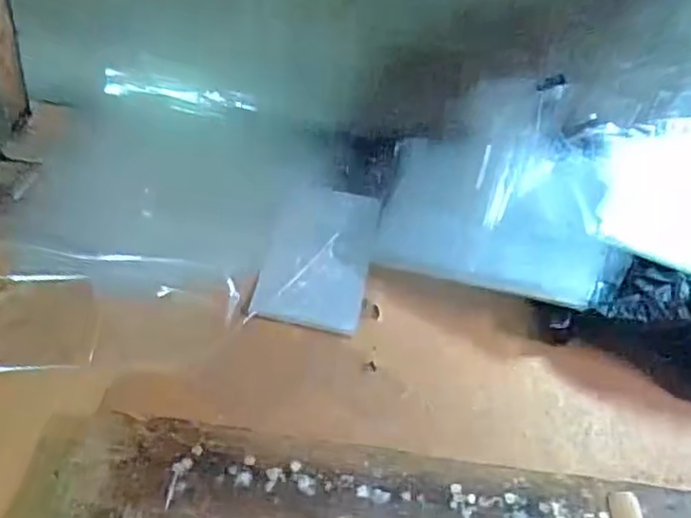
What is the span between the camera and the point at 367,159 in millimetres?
779

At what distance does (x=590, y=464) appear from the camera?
60.1 cm

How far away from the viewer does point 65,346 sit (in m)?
0.611

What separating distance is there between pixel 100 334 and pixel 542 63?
1.760 feet

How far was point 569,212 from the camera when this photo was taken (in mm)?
685

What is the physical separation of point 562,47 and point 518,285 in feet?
0.842

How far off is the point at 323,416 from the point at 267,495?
0.106 metres

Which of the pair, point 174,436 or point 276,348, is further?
point 276,348

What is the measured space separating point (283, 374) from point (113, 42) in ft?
1.528

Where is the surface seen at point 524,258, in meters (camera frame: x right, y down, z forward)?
(0.180, 0.000, 0.656)

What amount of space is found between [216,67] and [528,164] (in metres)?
0.398

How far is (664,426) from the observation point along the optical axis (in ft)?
2.093

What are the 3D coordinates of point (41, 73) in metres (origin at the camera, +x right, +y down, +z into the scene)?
(-0.374, -0.228, 0.771)

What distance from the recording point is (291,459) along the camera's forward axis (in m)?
0.544

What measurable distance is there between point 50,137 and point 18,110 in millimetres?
48

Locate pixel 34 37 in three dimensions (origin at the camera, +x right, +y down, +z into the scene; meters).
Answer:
(-0.372, -0.265, 0.751)

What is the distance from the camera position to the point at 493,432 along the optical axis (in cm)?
60.1

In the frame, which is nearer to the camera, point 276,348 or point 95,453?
point 95,453

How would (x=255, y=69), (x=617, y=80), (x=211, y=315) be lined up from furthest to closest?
1. (x=255, y=69)
2. (x=617, y=80)
3. (x=211, y=315)

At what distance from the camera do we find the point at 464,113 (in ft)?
2.446

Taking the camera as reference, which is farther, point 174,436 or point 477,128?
point 477,128

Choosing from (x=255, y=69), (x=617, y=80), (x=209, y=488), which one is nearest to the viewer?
(x=209, y=488)

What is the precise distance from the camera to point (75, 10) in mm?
750
